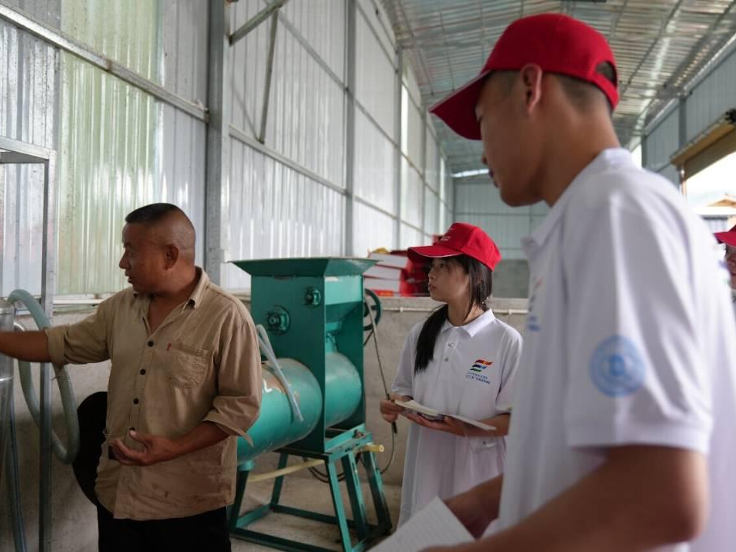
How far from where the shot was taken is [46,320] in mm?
2190

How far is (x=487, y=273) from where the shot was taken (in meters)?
2.63

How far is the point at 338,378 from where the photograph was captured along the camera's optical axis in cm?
346

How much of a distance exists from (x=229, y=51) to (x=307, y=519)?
3.70 meters

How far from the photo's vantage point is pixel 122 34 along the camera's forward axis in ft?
12.7

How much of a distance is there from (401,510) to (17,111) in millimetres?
2578

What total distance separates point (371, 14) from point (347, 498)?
845 cm

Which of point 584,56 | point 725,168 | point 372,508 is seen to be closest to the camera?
point 584,56

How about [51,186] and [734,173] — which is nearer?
[51,186]

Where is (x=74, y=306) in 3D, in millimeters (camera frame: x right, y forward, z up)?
(-1539, 3229, -161)

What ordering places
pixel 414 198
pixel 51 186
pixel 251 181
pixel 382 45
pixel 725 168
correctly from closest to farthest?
pixel 51 186
pixel 251 181
pixel 382 45
pixel 725 168
pixel 414 198

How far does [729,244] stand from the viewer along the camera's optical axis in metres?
2.25

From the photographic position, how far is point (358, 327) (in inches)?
147

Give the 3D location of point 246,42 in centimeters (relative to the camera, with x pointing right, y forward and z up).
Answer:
(-111, 563, 213)

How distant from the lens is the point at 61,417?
299 centimetres

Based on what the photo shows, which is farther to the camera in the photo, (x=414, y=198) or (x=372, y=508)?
(x=414, y=198)

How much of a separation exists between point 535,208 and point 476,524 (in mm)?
24369

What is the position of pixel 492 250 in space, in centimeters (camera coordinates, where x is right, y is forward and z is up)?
(53, 264, 11)

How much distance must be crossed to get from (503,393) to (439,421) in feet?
0.88

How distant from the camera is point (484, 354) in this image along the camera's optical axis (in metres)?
2.42

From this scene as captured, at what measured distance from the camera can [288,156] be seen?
6.88m

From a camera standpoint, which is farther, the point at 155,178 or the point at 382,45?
the point at 382,45

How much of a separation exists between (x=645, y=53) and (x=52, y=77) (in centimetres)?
1332
